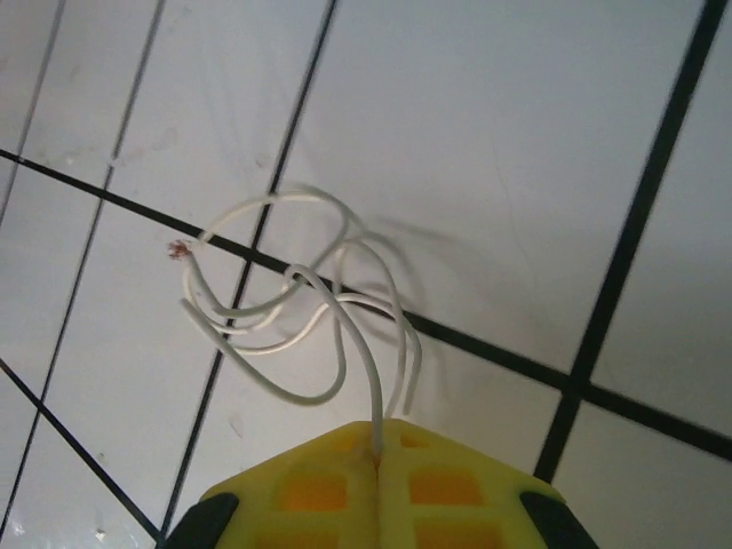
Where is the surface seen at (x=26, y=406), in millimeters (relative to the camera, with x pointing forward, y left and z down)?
(209, 159, 60)

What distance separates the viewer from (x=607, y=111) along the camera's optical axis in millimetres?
95

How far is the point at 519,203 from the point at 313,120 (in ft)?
0.228

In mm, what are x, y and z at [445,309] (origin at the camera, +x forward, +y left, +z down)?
(108, -19, 7)

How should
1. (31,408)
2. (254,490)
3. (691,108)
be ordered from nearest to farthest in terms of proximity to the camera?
(254,490)
(691,108)
(31,408)

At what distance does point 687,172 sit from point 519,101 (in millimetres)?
38

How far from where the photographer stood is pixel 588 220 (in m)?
0.094

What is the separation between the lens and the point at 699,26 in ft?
0.289

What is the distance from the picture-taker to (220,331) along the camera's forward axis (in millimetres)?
146

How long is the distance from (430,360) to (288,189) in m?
0.069

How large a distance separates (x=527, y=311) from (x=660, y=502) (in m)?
0.042

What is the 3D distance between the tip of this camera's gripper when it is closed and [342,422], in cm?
2.7

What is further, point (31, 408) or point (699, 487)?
point (31, 408)

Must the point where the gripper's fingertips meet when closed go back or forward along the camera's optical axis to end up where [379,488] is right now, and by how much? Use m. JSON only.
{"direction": "back", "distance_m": 0.028}

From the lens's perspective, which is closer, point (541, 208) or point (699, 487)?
point (699, 487)

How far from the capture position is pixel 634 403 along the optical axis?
0.282 feet

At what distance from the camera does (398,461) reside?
73 mm

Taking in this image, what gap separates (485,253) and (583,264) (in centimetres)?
2.1

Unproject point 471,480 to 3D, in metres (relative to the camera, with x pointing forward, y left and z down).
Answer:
(0.069, -0.016, 0.031)

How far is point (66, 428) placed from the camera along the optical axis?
0.189 meters

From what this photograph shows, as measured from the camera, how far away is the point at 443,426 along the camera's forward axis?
0.344 ft

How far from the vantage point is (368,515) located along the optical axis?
0.059 m

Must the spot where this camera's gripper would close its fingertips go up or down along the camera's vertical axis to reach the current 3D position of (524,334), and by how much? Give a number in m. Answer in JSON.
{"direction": "up", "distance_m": 0.022}

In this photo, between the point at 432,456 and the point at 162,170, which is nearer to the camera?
the point at 432,456

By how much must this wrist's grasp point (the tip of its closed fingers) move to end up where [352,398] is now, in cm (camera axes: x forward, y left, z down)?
(2.5, 0.5, -0.3)

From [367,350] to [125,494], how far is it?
121 millimetres

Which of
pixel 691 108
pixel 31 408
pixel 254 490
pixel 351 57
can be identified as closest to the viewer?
pixel 254 490
